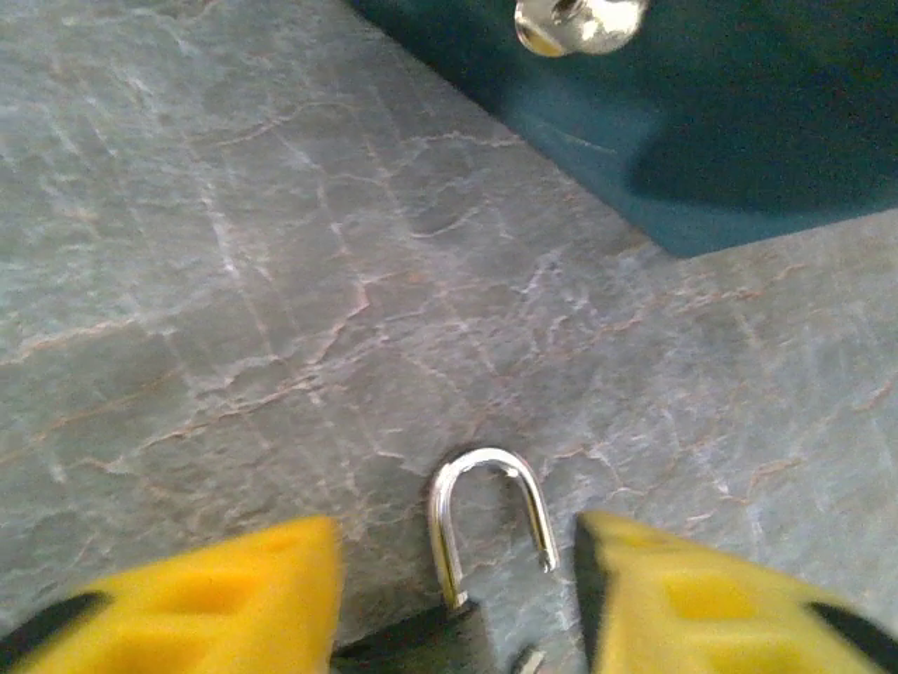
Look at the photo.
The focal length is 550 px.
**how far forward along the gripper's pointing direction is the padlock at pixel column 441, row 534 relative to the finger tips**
around 16 mm

